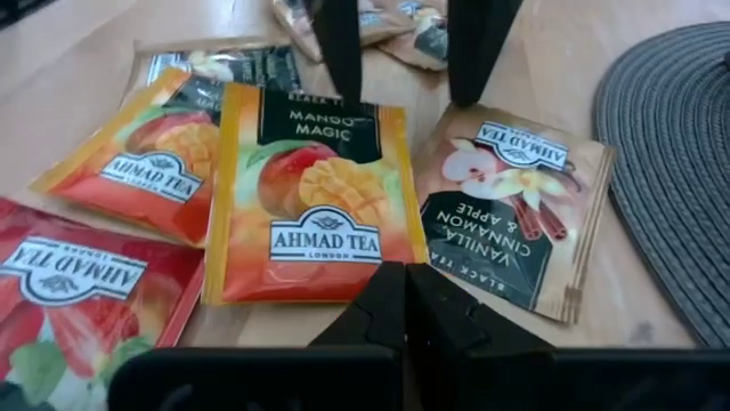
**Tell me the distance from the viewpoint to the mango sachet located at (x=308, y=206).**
11.0 centimeters.

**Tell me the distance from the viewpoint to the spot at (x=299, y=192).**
11.1 centimeters.

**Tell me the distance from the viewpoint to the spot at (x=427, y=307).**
7.7 centimeters.

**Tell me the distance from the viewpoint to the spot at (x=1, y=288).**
8.9 centimeters.

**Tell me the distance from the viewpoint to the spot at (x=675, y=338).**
9.5 centimeters.

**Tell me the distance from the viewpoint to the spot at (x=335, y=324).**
6.6 centimeters.

